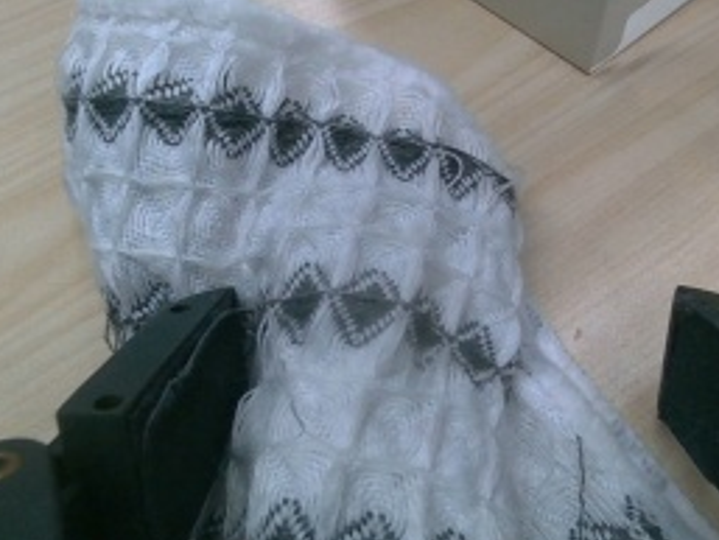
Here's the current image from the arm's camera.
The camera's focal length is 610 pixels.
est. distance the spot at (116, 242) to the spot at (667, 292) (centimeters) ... 10.1
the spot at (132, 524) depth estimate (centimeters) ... 6.3
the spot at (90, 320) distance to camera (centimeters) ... 12.9
